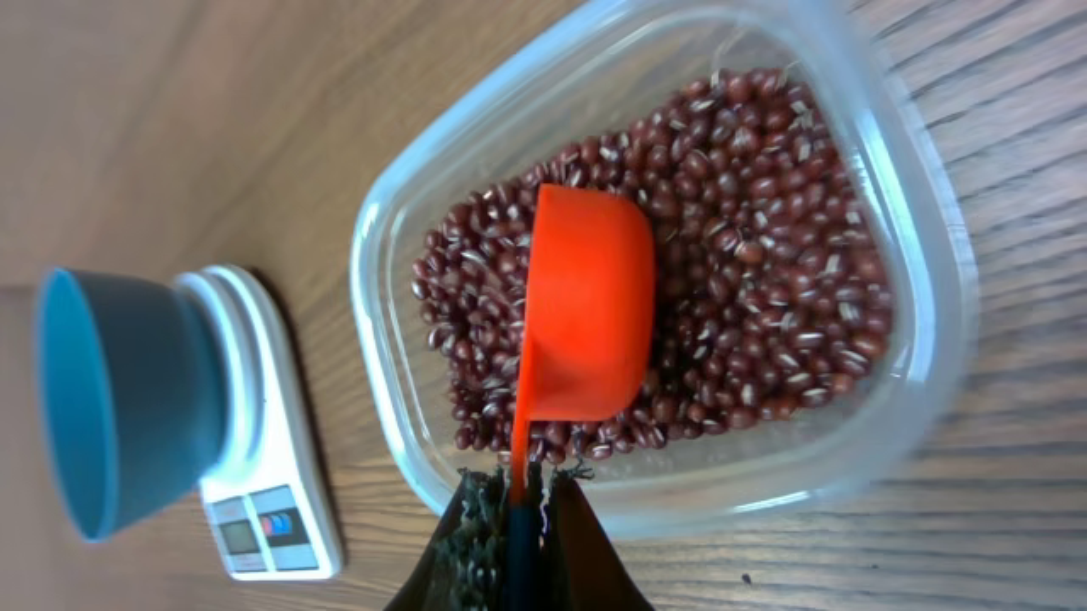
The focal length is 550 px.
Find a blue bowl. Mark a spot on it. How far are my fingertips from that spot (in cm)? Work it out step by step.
Where the fingertips would meet: at (538, 505), depth ≈ 9.5 cm
Blue bowl: at (129, 365), depth ≈ 29.0 cm
Forward = object depth − fingertip depth = 29.0 − 9.5 = 19.5 cm
Right of the fingertips ≈ -21.7 cm
Down from the fingertips ≈ -0.2 cm
Straight-line distance = √(forward² + right² + down²) = √(19.5² + (-21.7)² + (-0.2)²) = 29.2 cm
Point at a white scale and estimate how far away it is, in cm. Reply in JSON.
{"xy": [262, 486], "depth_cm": 35.8}
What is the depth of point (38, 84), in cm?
47.2
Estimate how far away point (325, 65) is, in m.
0.321
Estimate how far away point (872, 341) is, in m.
0.126
